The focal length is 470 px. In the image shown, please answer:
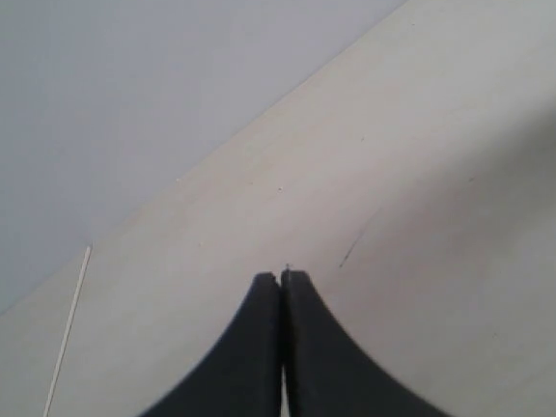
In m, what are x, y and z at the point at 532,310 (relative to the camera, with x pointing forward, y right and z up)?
(0.270, 0.140, -0.056)

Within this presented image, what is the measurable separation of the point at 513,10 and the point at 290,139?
0.269 metres

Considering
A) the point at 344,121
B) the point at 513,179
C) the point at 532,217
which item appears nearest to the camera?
the point at 532,217

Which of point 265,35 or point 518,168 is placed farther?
point 265,35

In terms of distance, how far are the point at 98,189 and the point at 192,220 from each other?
184 millimetres

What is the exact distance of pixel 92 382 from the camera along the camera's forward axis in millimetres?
491

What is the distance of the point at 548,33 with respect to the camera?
413 millimetres

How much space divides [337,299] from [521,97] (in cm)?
22.0

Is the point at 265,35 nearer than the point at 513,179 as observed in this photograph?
No

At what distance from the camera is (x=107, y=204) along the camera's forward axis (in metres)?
0.703

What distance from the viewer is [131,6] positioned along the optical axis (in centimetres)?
56.0

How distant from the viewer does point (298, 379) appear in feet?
0.248

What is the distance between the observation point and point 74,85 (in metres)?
0.596

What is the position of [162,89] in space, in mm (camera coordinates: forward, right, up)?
(626, -154, 159)

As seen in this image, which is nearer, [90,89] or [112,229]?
[90,89]

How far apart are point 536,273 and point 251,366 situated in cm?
25.5

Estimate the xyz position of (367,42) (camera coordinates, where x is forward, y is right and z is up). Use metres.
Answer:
(0.622, 0.118, 0.220)

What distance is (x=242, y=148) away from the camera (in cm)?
64.2

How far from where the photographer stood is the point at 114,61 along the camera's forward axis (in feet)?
1.938

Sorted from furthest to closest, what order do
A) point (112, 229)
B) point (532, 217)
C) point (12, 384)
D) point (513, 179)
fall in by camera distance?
point (112, 229) → point (12, 384) → point (513, 179) → point (532, 217)

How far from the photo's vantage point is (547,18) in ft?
1.401

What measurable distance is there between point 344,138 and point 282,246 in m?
0.141

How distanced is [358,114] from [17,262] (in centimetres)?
55.0
